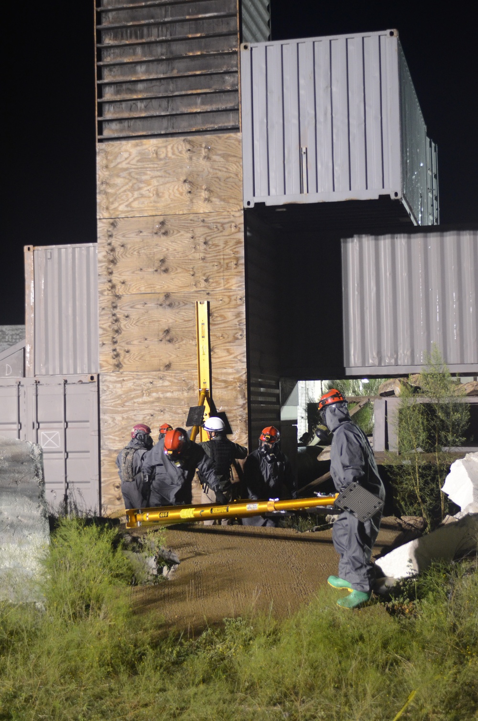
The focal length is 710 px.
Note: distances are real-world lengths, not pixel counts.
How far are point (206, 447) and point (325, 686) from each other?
449 cm

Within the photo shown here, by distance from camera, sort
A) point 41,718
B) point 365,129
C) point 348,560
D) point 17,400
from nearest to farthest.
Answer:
1. point 41,718
2. point 348,560
3. point 365,129
4. point 17,400

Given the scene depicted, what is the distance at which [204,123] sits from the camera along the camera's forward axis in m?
10.5

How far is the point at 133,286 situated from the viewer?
10.5 metres

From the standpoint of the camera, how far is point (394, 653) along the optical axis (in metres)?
4.73

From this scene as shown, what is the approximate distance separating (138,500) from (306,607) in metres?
4.44

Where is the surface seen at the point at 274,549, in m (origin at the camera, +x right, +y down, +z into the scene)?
(0.35, 1.88, 7.10)

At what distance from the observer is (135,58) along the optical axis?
35.1 ft

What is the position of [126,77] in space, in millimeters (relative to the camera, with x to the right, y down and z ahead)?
(-1682, -4250, 10727)

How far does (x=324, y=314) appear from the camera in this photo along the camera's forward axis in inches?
459

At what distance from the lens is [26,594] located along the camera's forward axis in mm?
5688

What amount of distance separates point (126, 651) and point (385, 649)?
1.78 meters

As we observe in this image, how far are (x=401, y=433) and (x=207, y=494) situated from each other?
3015mm

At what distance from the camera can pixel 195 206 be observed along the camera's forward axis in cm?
1040

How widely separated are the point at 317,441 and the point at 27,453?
12706 mm

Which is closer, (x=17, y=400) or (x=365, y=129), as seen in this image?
(x=365, y=129)

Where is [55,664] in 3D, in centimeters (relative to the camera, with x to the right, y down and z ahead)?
(-121, 201, 471)

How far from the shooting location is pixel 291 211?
35.8ft

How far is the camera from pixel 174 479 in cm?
870

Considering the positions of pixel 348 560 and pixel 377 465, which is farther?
pixel 377 465

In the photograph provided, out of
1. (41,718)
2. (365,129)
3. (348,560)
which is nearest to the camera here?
(41,718)

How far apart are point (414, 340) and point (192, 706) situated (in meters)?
7.96

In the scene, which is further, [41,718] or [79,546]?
[79,546]
